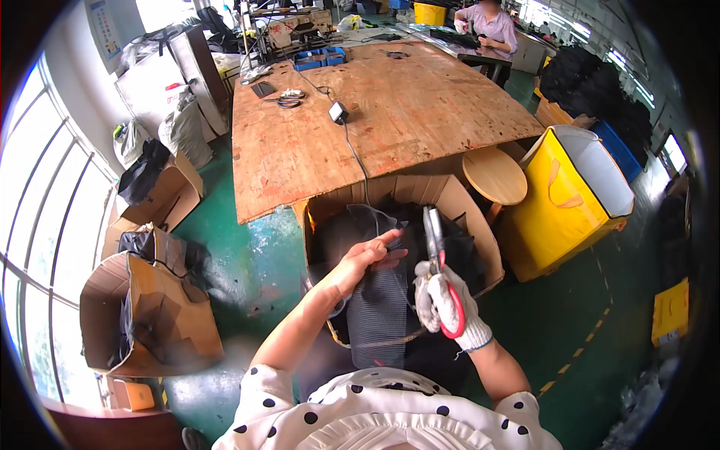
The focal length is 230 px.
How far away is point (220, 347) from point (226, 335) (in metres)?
0.085

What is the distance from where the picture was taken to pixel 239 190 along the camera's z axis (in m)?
0.557

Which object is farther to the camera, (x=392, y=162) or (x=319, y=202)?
(x=319, y=202)

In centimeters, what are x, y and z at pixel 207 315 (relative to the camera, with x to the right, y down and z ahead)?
(-77.2, 46.1, 100.9)

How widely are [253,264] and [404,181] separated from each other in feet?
3.233

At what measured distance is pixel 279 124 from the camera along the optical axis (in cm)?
68.1

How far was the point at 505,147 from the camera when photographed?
1.004 m

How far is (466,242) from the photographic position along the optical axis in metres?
0.571

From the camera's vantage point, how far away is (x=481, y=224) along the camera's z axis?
64.1 cm

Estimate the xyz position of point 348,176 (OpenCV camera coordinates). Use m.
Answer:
(-0.007, -0.128, 0.550)

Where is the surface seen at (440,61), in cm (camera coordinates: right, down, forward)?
(48.8, -91.9, 94.2)

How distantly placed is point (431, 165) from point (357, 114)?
0.467 m

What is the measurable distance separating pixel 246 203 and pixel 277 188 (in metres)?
0.089

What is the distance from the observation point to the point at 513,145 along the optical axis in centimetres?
101.2

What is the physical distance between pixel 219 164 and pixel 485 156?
1947 millimetres

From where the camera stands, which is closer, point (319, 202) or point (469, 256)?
point (469, 256)

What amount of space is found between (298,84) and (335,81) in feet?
0.522

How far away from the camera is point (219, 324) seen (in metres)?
1.081

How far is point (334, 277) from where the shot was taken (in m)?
0.348

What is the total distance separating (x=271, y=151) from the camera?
2.016 ft
